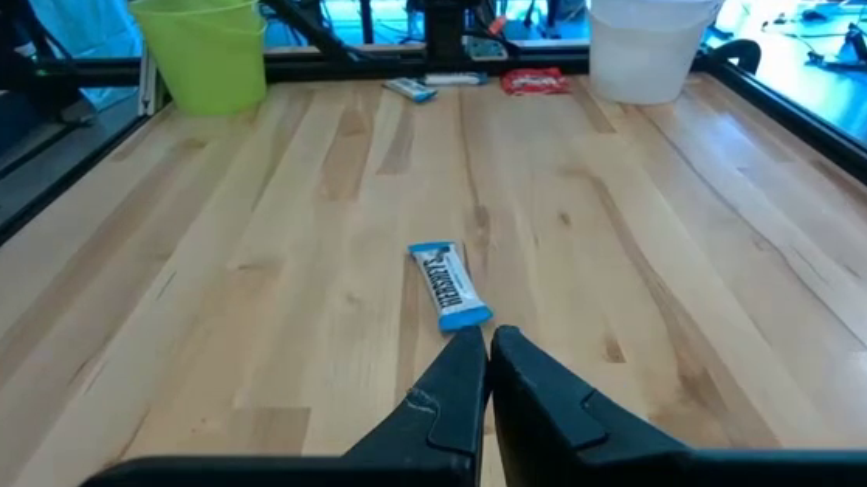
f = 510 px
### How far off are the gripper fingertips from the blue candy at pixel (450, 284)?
approximately 23.0 centimeters

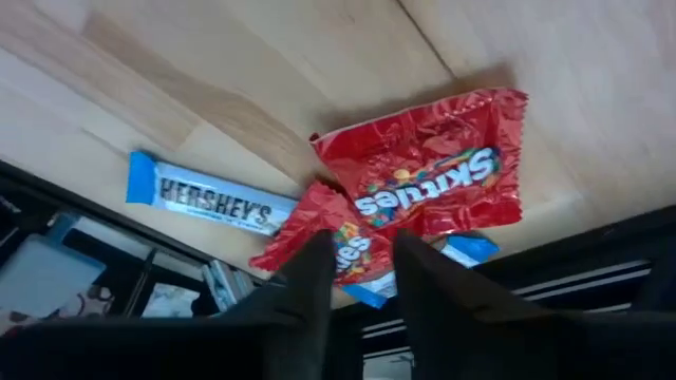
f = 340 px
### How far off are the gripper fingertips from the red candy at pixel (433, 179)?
approximately 6.3 centimeters

